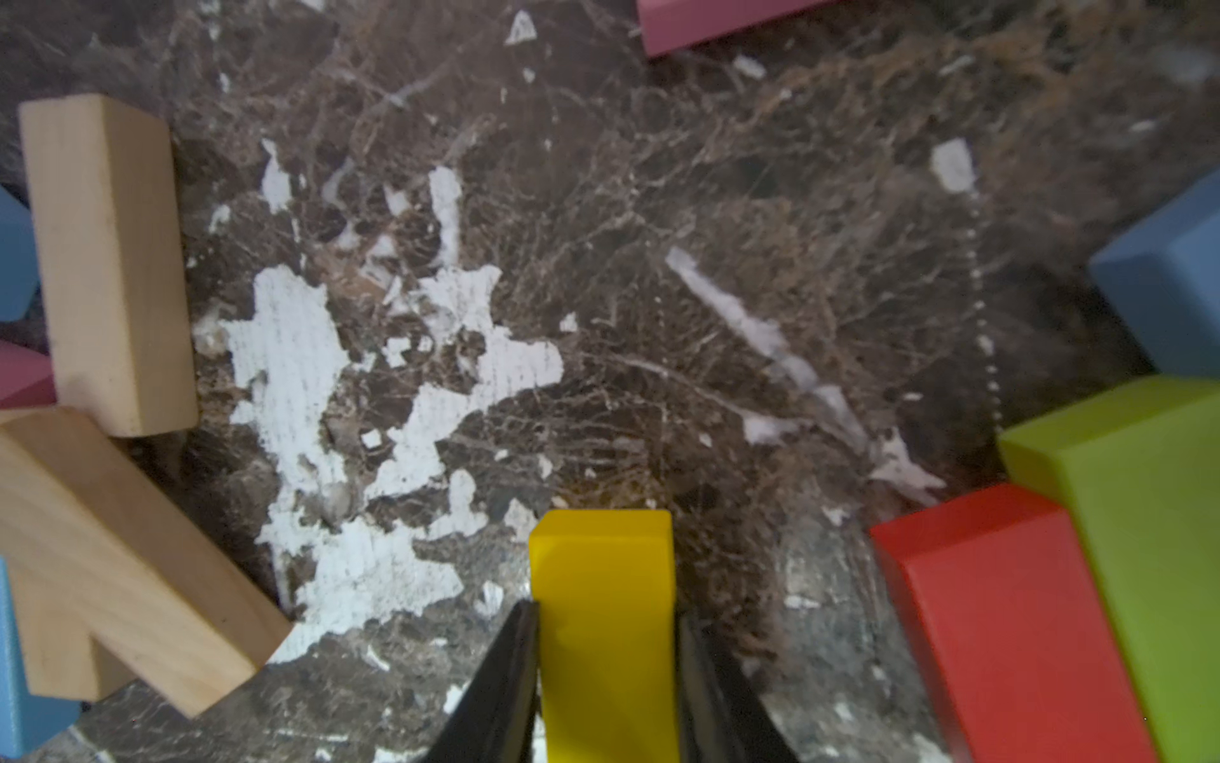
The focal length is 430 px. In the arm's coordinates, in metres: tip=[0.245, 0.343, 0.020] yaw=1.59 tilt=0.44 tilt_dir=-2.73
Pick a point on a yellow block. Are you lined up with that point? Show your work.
Yellow block: at (604, 561)
Going straight down, the gripper lands at: (608, 627)
Error right in the image: about 0.001 m
Error up in the image: about 0.019 m
Image right, in the arm's axes = (cos(yaw), sin(yaw)) = (cos(1.59), sin(1.59)) = (-0.019, 1.000)
Image up, in the arm's axes = (-sin(yaw), cos(yaw)) = (-1.000, -0.019)
Move = error right * image right + error up * image up = 0.001 * (-0.019, 1.000) + 0.019 * (-1.000, -0.019) = (-0.019, 0.001) m
Goal = tip + move = (0.245, 0.343) + (-0.019, 0.001) = (0.226, 0.344) m
Length of the move = sqrt((-0.019)^2 + 0.001^2) = 0.019 m
Lined up (within 0.02 m)? 0.019 < 0.02, so yes
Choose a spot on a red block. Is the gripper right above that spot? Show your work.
Red block: at (990, 628)
Going straight down, the gripper lands at: (608, 627)
Error right in the image: about 0.072 m
Error up in the image: about 0.010 m
Image right, in the arm's axes = (cos(yaw), sin(yaw)) = (cos(1.59), sin(1.59)) = (-0.019, 1.000)
Image up, in the arm's axes = (-sin(yaw), cos(yaw)) = (-1.000, -0.019)
Move = error right * image right + error up * image up = 0.072 * (-0.019, 1.000) + 0.010 * (-1.000, -0.019) = (-0.011, 0.072) m
Goal = tip + move = (0.245, 0.343) + (-0.011, 0.072) = (0.234, 0.415) m
Length of the move = sqrt((-0.011)^2 + 0.072^2) = 0.073 m
Lined up (within 0.02 m)? 0.073 >= 0.02, so no
